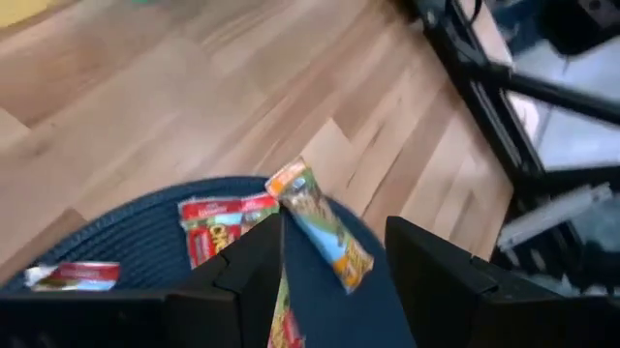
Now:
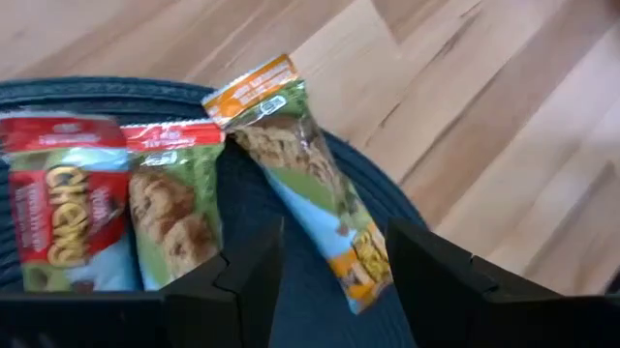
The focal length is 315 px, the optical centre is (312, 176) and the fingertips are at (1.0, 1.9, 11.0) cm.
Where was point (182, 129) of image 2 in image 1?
[259, 199]
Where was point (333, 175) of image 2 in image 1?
[331, 215]
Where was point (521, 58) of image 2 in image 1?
[411, 140]
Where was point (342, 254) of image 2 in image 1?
[341, 258]
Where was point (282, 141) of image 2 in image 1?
[306, 201]
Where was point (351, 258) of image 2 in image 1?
[346, 260]
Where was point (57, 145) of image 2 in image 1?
[208, 214]
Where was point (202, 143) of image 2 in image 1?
[269, 206]
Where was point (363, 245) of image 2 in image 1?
[350, 251]
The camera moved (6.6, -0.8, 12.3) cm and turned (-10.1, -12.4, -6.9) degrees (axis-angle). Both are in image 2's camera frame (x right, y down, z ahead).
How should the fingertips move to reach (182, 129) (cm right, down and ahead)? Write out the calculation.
Match in image 1: (259, 199)
Lens distortion: small
With the camera's turn undone = (259, 199) rotated by (10.1, 12.4, 6.9) degrees = (329, 141)
Disparity in x = 329 − 182 = 147 px
Pixels from centre = 329 − 312 = 17 px
Depth = (focal length × move right − pixels from centre × move ahead) ÷ disparity = (315 × 6.6 − 17 × 12.3) ÷ 147 = (2079 − 209.1) ÷ 147 = 1869.9 ÷ 147 = 12.7 cm
Right of the camera = (x − centre x) × depth ÷ focal length = (182 − 312) × 12.7 ÷ 315 = -5.2 cm
Down from the camera = (y − centre y) × depth ÷ focal length = (129 − 176) × 12.7 ÷ 315 = -1.9 cm
Offset = (right, down, depth) − fingertips = (-5.2, -1.9, 12.7) − (1.0, 1.9, 11.0) = (-6.2, -3.8, 1.7) cm
Is that point where the fingertips would close? no
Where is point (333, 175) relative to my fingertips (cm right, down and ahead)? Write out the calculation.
Match in image 1: (331, 215)
Lens distortion: small
With the camera's turn undone = (331, 215) rotated by (10.1, 12.4, 6.9) degrees = (399, 166)
Disparity in x = 399 − 333 = 66 px
Pixels from centre = 399 − 312 = 87 px
Depth = (focal length × move right − pixels from centre × move ahead) ÷ disparity = (315 × 6.6 − 87 × 12.3) ÷ 66 = (2079 − 1070.1) ÷ 66 = 1008.9 ÷ 66 = 15.3 cm
Right of the camera = (x − centre x) × depth ÷ focal length = (333 − 312) × 15.3 ÷ 315 = 1.0 cm
Down from the camera = (y − centre y) × depth ÷ focal length = (175 − 176) × 15.3 ÷ 315 = 0.0 cm
Offset = (right, down, depth) − fingertips = (1.0, 0.0, 15.3) − (1.0, 1.9, 11.0) = (0.0, -1.9, 4.3) cm
Is that point where the fingertips would close? no
